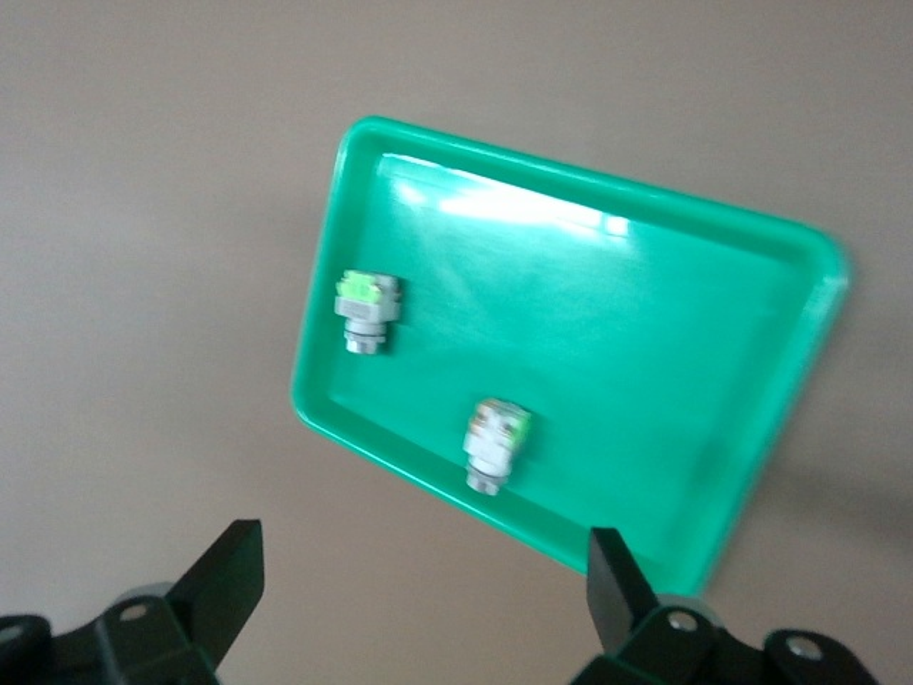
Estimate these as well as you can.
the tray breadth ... 33.7cm
